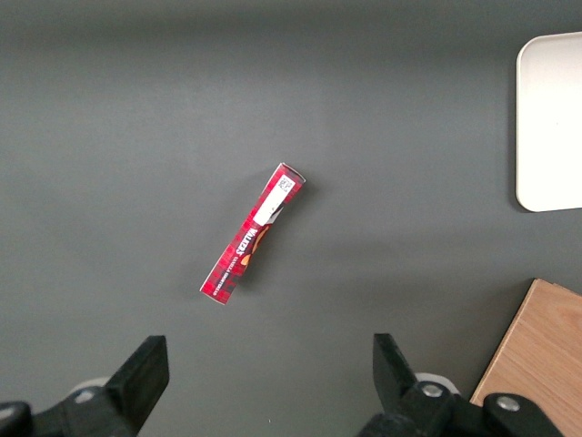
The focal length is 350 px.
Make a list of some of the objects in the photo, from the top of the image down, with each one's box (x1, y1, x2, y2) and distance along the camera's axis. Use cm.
- white tray: [517, 32, 582, 211]; 53.7 cm
- red snack box: [200, 163, 306, 304]; 47.9 cm

